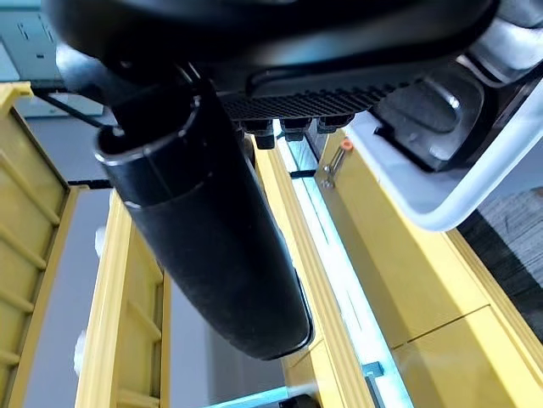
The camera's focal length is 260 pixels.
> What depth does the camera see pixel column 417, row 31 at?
4.8 cm
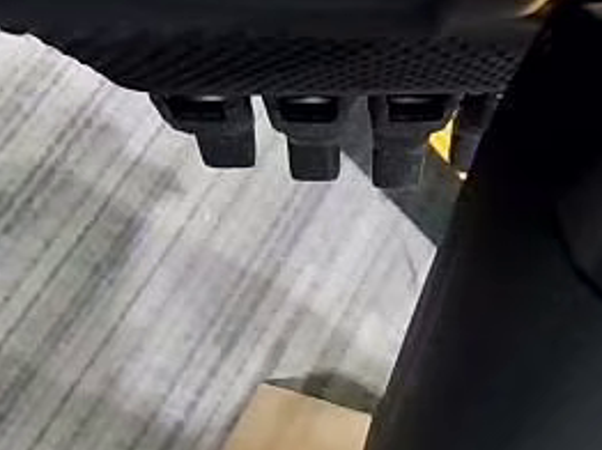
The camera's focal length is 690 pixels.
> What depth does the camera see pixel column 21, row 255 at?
52.7 cm
